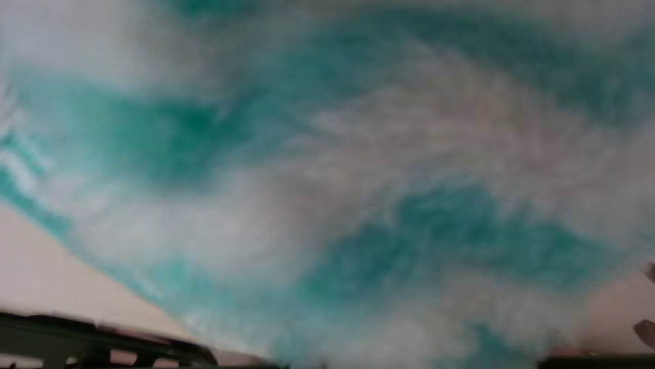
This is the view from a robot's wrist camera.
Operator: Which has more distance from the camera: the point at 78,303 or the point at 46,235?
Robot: The farther one is the point at 78,303.
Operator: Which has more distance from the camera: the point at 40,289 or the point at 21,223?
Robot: The farther one is the point at 40,289.
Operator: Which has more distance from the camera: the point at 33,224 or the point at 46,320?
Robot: The farther one is the point at 46,320.
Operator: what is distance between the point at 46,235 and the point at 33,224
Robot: Roughly 0.7cm in a straight line.
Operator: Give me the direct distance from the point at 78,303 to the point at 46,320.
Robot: Best guess: 2.6cm.
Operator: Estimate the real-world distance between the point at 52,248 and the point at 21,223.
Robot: Somewhere around 1.8cm.
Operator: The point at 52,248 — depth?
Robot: Roughly 16.0cm from the viewpoint.
